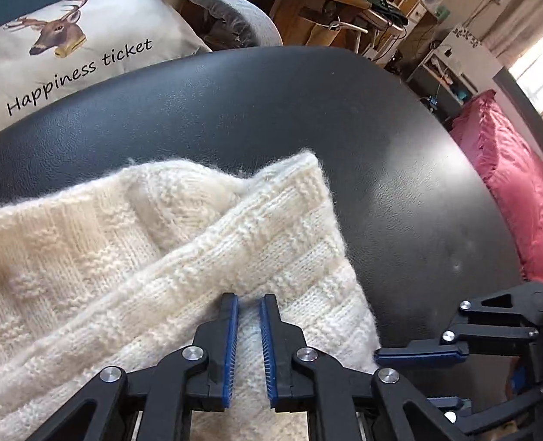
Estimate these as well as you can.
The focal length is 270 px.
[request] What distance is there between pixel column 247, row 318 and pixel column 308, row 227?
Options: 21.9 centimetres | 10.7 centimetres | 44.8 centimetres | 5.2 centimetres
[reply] 5.2 centimetres
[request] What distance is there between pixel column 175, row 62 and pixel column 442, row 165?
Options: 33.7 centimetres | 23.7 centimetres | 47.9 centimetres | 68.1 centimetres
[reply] 33.7 centimetres
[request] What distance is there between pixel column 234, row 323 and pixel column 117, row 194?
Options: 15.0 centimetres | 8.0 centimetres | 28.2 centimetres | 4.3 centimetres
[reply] 8.0 centimetres
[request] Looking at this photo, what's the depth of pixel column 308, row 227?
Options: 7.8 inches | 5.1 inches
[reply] 5.1 inches
